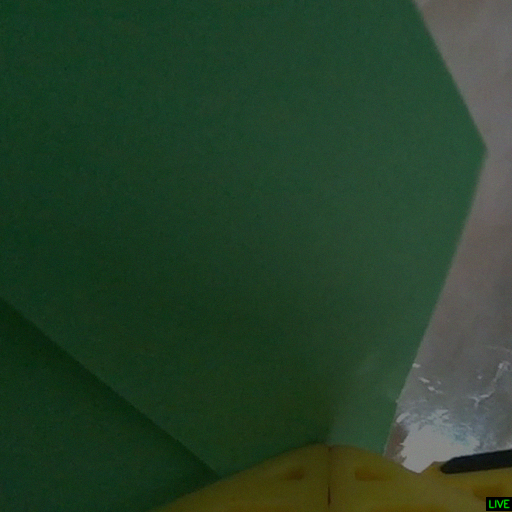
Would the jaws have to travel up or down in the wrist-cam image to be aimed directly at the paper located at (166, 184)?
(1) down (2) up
(2)

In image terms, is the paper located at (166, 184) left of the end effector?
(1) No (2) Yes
(2)

